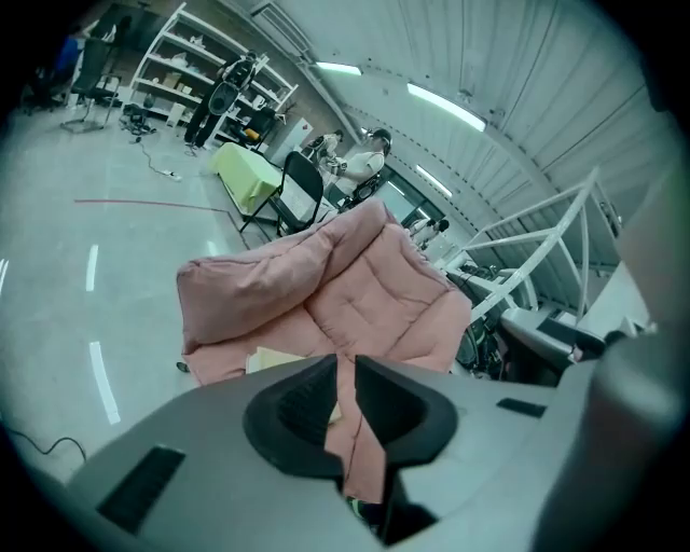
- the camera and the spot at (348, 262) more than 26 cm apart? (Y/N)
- Y
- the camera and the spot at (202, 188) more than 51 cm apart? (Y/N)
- Y
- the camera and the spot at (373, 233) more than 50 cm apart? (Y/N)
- Y
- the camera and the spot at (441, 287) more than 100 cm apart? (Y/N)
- N
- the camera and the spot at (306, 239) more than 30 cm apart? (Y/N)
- Y
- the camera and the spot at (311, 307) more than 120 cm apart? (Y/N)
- N
